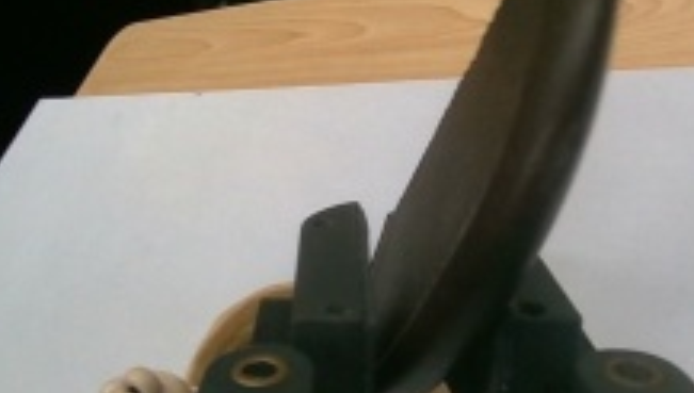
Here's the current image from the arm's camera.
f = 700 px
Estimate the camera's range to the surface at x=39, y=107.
About 55.4 cm from the camera.
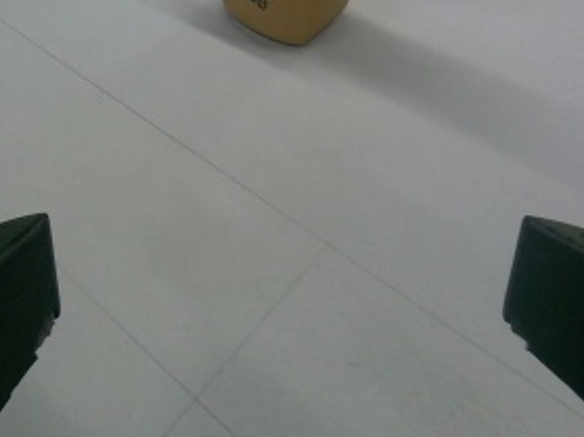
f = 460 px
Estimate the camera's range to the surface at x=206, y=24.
About 30.1 cm from the camera.
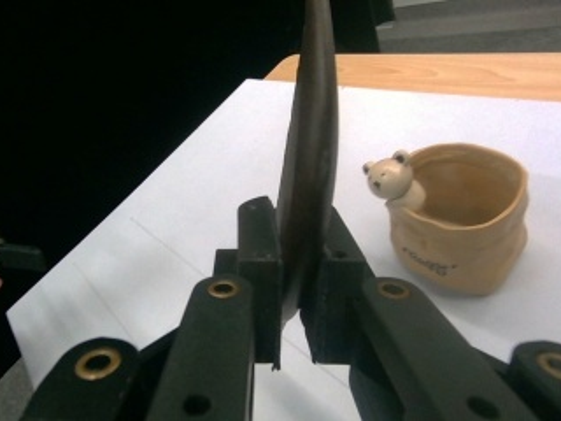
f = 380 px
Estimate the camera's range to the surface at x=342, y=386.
About 26.4 cm from the camera.
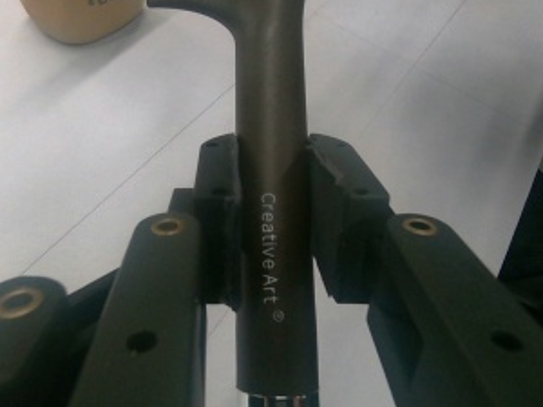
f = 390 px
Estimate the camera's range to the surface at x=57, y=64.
About 26.0 cm from the camera.
